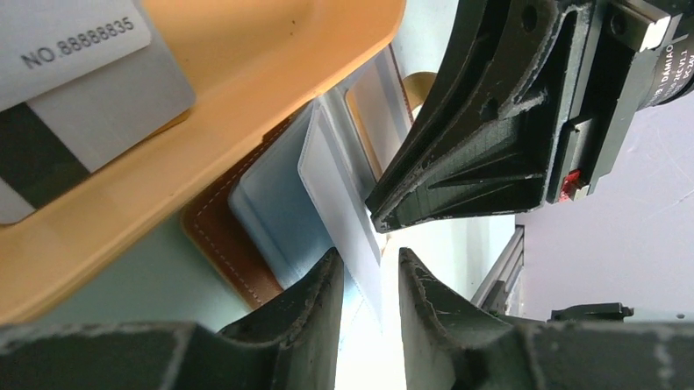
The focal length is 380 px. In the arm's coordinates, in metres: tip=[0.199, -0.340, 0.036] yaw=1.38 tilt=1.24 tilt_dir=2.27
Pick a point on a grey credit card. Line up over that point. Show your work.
Grey credit card: pixel (75, 126)
Where the gripper would land: (314, 251)
Offset right in the picture ≈ -0.088 m
Offset up in the picture ≈ 0.040 m
Picture right, in the arm's axes = (cos(yaw), sin(yaw)) = (cos(1.38), sin(1.38)) = (0.190, 0.982)
Picture up, in the arm's axes = (-sin(yaw), cos(yaw)) = (-0.982, 0.190)
Move = offset right × picture right + offset up × picture up = -0.088 × (0.190, 0.982) + 0.040 × (-0.982, 0.190) = (-0.056, -0.079) m
Goal = tip + move = (0.199, -0.340) + (-0.056, -0.079) = (0.143, -0.419) m
Length of the move = √((-0.056)² + (-0.079)²) = 0.097 m
Lined up before the move (within 0.02 m)? 0.097 ≥ 0.02, so no
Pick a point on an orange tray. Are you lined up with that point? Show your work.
Orange tray: pixel (264, 52)
Where the gripper would land: (314, 251)
Offset right in the picture ≈ -0.029 m
Offset up in the picture ≈ 0.075 m
Picture right, in the arm's axes = (cos(yaw), sin(yaw)) = (cos(1.38), sin(1.38)) = (0.190, 0.982)
Picture up, in the arm's axes = (-sin(yaw), cos(yaw)) = (-0.982, 0.190)
Move = offset right × picture right + offset up × picture up = -0.029 × (0.190, 0.982) + 0.075 × (-0.982, 0.190) = (-0.079, -0.014) m
Goal = tip + move = (0.199, -0.340) + (-0.079, -0.014) = (0.120, -0.354) m
Length of the move = √((-0.079)² + (-0.014)²) = 0.080 m
Lined up (within 0.02 m)? 0.080 ≥ 0.02, so no
